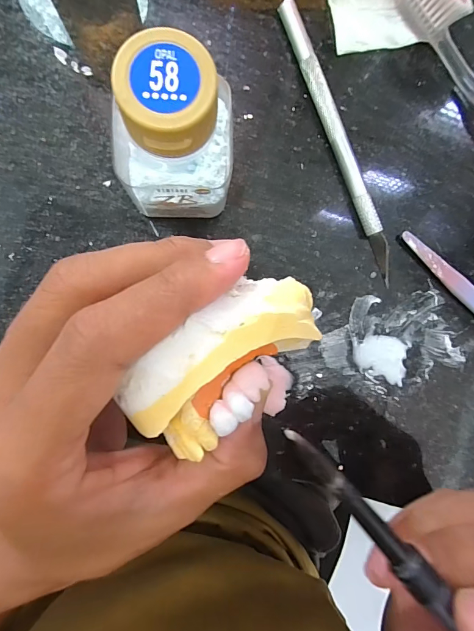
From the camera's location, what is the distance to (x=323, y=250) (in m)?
0.174

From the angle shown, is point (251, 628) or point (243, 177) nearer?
point (243, 177)

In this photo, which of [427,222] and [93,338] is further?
[427,222]

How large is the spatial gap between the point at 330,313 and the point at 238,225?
0.203 ft

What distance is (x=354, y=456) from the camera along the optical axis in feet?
0.579

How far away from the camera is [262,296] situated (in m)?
0.098

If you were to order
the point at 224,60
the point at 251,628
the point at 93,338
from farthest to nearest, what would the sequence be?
the point at 251,628 > the point at 224,60 > the point at 93,338

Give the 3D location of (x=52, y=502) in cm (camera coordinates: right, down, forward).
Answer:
(-4.7, 4.8, 9.2)

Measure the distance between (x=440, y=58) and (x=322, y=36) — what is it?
0.060 metres

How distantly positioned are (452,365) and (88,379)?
173 mm

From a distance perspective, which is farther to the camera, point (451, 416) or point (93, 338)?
point (451, 416)

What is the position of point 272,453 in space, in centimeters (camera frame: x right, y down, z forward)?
(1.7, 6.6, 17.3)

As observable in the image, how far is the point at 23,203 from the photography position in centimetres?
16.0

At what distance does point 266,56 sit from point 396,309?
0.139 metres

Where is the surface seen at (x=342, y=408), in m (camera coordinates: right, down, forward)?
(0.052, 0.046, 0.176)

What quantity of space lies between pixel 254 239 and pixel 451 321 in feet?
0.352

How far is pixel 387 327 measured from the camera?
0.581 feet

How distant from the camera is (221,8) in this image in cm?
16.7

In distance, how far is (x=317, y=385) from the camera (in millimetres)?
175

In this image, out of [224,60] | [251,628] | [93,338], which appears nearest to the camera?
[93,338]

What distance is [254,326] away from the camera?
0.314 ft

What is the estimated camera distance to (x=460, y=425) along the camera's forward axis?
0.597ft
